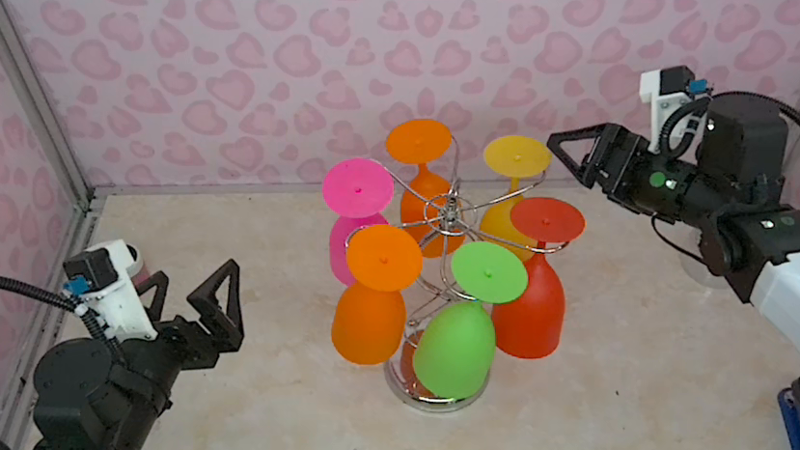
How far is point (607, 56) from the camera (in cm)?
107.5
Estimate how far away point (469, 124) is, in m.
1.163
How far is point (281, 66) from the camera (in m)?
1.084
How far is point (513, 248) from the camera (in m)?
0.718
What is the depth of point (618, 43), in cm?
105.9
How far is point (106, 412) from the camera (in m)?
0.546
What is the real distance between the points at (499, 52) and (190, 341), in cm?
66.7
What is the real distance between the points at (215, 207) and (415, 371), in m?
0.573
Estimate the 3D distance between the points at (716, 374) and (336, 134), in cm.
67.4
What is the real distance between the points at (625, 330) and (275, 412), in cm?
51.4
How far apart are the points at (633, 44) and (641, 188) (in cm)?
44.8
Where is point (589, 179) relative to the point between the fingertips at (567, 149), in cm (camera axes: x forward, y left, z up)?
-8.6, 0.0, -4.1
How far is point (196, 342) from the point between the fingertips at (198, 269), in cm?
10.4
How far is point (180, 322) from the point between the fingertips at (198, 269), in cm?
10.7
